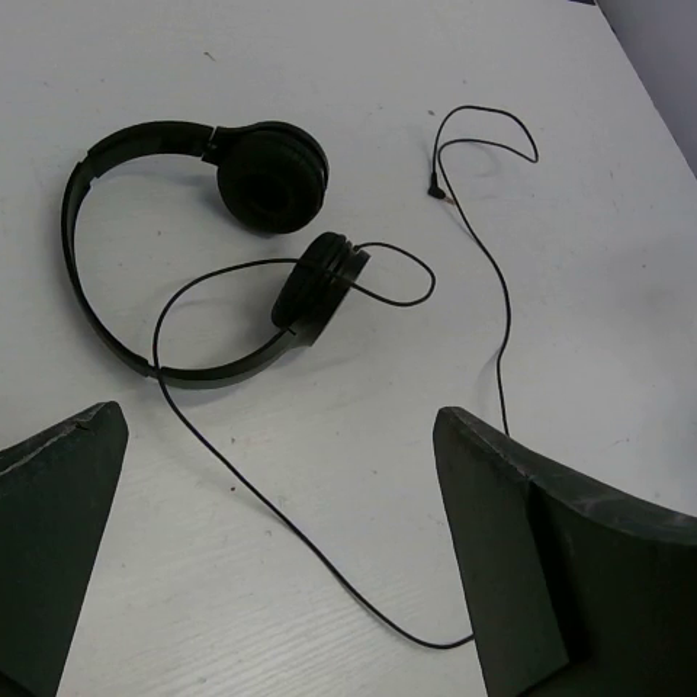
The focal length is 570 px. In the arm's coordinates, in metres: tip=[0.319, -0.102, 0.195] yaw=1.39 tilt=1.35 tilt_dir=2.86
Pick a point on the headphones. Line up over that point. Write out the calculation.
Headphones: pixel (272, 177)
Spot straight below the gripper: (148, 517)
Gap right in the image ≈ 0.041 m
Gap up in the image ≈ 0.199 m
Image right, in the arm's axes = (cos(yaw), sin(yaw)) = (cos(1.39), sin(1.39)) = (0.180, 0.984)
Image up, in the arm's axes = (-sin(yaw), cos(yaw)) = (-0.984, 0.180)
Move = gap right · image right + gap up · image up = 0.041 · (0.180, 0.984) + 0.199 · (-0.984, 0.180) = (-0.188, 0.076) m
New position = tip + move = (0.319, -0.102) + (-0.188, 0.076) = (0.131, -0.026) m
Distance to move = √((-0.188)² + 0.076²) = 0.203 m
Lined up before moving (within 0.02 m)? 0.203 ≥ 0.02, so no
